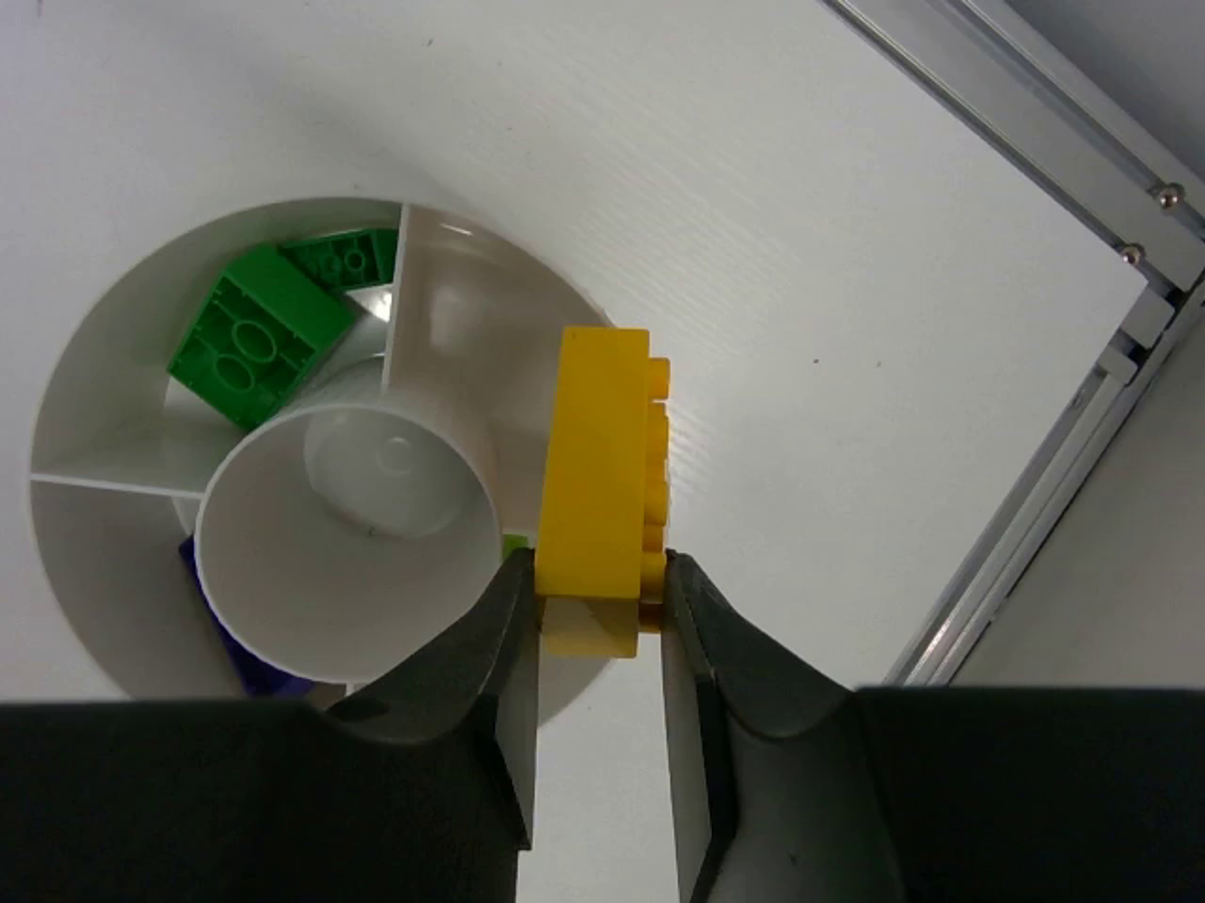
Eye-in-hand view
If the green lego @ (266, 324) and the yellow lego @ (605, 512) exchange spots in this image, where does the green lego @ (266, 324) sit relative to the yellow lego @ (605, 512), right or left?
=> right
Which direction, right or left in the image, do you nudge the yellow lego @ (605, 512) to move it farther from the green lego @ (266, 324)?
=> right
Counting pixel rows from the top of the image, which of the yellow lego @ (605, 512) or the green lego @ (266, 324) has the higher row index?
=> the yellow lego
